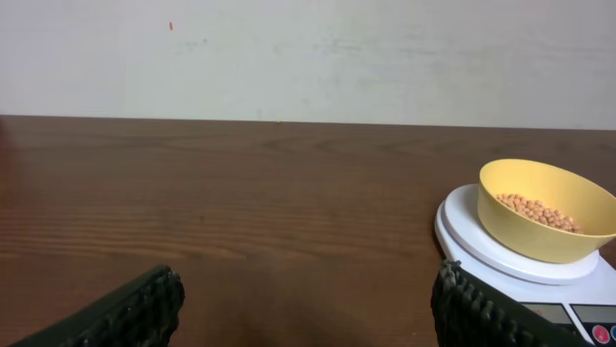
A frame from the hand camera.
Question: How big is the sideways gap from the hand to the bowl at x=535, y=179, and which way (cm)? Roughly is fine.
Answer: right: 25

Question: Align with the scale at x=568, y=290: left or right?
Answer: right

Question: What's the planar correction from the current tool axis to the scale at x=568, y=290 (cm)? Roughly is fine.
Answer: right: 23, down: 14

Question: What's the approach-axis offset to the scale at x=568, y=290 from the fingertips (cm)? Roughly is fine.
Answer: 13

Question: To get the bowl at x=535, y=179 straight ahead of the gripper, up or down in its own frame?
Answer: down

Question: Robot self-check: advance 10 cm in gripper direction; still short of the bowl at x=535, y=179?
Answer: yes

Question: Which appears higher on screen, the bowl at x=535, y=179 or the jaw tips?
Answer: the bowl at x=535, y=179

